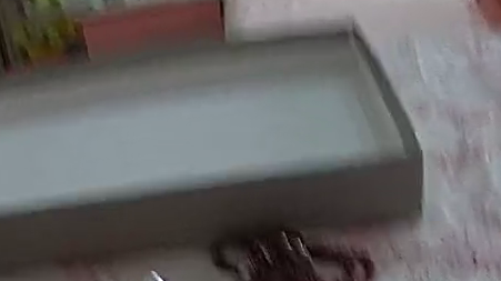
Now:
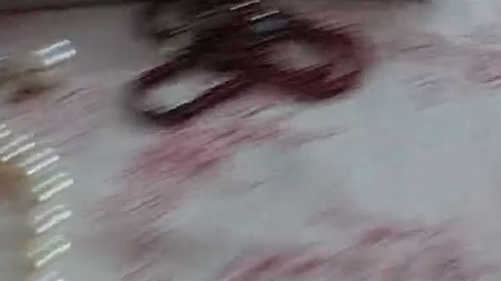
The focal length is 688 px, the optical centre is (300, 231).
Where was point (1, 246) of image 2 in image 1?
out of view
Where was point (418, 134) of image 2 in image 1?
out of view
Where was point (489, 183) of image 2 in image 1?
out of view
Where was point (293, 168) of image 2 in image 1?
out of view
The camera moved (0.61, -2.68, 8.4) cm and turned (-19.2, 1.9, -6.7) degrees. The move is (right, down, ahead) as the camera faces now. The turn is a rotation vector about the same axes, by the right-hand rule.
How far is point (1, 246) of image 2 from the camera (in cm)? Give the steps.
In image 1: out of view, so can't triangulate
Depth by eye: about 14.9 cm
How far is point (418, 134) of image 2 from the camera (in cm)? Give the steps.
In image 1: out of view, so can't triangulate
Depth by eye: about 17.0 cm
